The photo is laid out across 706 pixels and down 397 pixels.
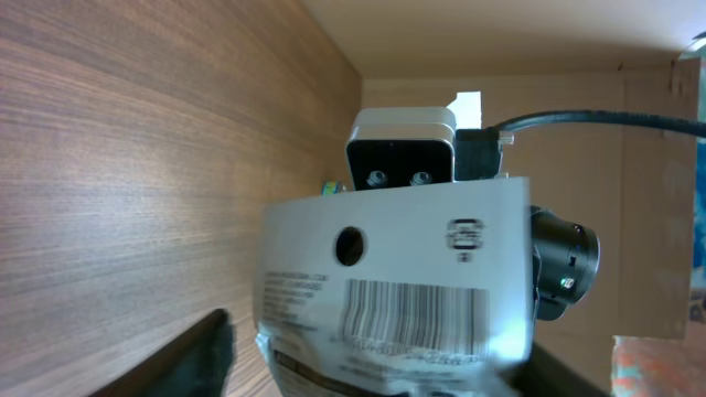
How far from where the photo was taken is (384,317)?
0.080 m

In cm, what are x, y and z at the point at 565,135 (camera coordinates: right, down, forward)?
(50.5, -15.5, 84.8)

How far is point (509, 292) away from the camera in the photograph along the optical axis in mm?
72

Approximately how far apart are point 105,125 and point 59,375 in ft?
0.649

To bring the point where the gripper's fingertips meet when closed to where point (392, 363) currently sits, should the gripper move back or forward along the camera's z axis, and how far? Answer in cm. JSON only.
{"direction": "back", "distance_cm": 1.9}

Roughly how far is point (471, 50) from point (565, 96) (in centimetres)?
27.8

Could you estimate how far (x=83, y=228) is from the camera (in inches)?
11.01

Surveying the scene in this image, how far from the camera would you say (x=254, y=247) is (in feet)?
1.697

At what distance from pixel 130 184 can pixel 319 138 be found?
1.425 feet

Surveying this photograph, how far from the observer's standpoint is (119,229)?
0.310m

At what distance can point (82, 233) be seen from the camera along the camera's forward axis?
279 mm

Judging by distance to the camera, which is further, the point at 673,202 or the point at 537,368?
the point at 673,202

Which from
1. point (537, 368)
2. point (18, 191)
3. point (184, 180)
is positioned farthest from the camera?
point (184, 180)

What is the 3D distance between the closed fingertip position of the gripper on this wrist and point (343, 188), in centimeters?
69.8

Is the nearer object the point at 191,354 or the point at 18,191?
the point at 191,354

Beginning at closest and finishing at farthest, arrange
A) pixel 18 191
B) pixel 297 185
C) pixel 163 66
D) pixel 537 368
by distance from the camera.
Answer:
1. pixel 537 368
2. pixel 18 191
3. pixel 163 66
4. pixel 297 185

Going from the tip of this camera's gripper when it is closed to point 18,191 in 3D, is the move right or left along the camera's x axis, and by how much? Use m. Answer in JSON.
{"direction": "left", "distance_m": 0.224}

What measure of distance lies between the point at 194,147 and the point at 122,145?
0.087 metres

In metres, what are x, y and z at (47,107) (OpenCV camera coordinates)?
(-0.217, -0.065, 0.250)

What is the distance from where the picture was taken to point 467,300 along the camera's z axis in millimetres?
74

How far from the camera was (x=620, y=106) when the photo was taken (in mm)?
827

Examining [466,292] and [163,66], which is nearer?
[466,292]

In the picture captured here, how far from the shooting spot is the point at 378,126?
140 mm

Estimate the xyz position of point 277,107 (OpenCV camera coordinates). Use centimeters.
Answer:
(-11.8, -14.2, 55.2)

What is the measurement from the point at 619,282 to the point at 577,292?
782 mm

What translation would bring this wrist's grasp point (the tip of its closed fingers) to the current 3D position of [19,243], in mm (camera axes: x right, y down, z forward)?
(-226, -4, 144)

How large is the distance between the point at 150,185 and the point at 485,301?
347 mm
